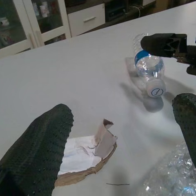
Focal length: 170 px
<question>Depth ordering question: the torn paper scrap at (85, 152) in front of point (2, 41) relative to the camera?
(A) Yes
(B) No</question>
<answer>A</answer>
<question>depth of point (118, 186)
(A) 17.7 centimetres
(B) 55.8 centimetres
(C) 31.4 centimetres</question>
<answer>A</answer>
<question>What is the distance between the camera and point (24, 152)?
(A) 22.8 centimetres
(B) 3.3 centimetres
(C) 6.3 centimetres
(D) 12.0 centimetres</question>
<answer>C</answer>
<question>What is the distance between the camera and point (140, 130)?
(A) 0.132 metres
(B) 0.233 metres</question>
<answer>B</answer>
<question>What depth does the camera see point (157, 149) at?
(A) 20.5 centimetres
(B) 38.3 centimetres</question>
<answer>A</answer>
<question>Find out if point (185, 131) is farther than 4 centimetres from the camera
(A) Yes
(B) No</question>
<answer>A</answer>
